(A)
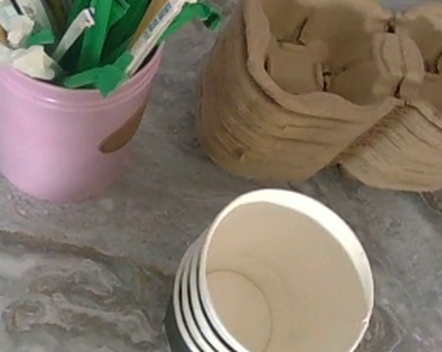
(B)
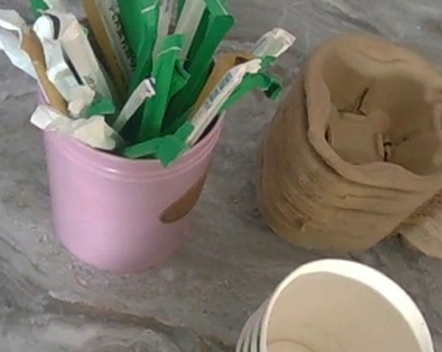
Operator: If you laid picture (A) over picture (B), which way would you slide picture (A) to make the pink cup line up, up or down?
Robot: down
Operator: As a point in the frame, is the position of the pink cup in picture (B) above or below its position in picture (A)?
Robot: below
